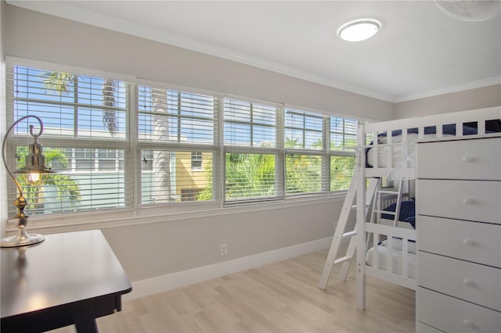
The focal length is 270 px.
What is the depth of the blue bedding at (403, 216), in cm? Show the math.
Edges: (381, 214), (415, 214)
Actual size ≈ 30.9 cm
Apparent size = 415 - 381 = 34 px
Depth = focal length · actual size / apparent size = 270 · 30.9 / 34 = 245.4 cm
